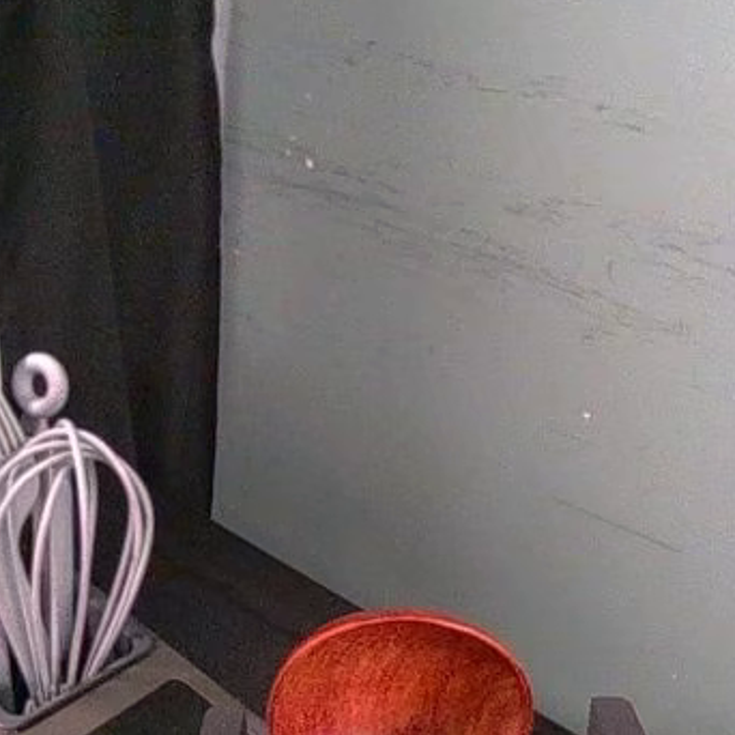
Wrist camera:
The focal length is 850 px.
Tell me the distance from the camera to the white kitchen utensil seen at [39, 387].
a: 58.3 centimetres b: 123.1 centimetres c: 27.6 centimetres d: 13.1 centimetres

c

